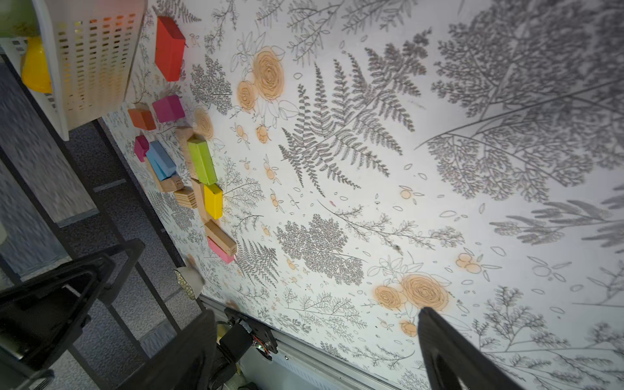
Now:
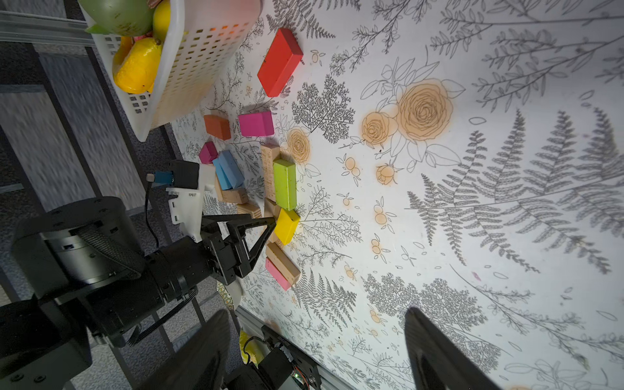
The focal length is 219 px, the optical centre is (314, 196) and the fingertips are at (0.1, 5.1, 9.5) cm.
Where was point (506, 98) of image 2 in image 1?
[307, 54]
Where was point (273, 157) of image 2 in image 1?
[186, 137]
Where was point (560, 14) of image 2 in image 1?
out of view
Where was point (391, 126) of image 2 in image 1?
[254, 92]
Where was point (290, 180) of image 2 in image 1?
[203, 157]
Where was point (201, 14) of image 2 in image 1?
[71, 7]
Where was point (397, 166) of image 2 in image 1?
[267, 125]
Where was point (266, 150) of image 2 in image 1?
[179, 132]
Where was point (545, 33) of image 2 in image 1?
[311, 2]
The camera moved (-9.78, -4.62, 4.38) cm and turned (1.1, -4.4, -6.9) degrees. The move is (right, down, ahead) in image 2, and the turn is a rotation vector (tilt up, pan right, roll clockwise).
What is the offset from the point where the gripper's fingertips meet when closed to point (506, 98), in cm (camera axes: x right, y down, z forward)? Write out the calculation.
In image 1: (307, 54)
Lens distortion: small
Without the rotation = (307, 54) rotated by (-1.1, 4.4, 6.9) degrees = (340, 61)
Shift in x = 340 - 506 = -166 px
Pixels from centre = 340 - 314 = 26 px
Depth = (focal length * move right - pixels from centre * move ahead) / shift = (219 * (-9.78) - 26 * 4.38) / (-166) = (-2141.82 - 113.88) / (-166) = -2255.7 / (-166) = 13.6 cm
Right of the camera ≈ 11.9 cm
Down from the camera ≈ -5.7 cm
From the fingertips = (right, down, depth) - fingertips = (11.9, -5.7, 13.6) - (0.1, 5.1, 9.5) = (11.8, -10.8, 4.1) cm
Between the fingers? no
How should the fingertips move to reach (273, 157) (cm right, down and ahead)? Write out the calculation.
In image 1: (186, 137)
Lens distortion: small
Without the rotation = (186, 137) rotated by (-1.1, 4.4, 6.9) degrees = (215, 130)
Shift in x = 215 - 273 = -58 px
Pixels from centre = 215 - 314 = -99 px
Depth = (focal length * move right - pixels from centre * move ahead) / shift = (219 * (-9.78) - (-99) * 4.38) / (-58) = (-2141.82 - (-433.62)) / (-58) = -1708.2 / (-58) = 29.5 cm
Right of the camera ≈ -5.6 cm
Down from the camera ≈ -4.9 cm
From the fingertips = (right, down, depth) - fingertips = (-5.6, -4.9, 29.5) - (0.1, 5.1, 9.5) = (-5.7, -10.0, 20.0) cm
Between the fingers? no
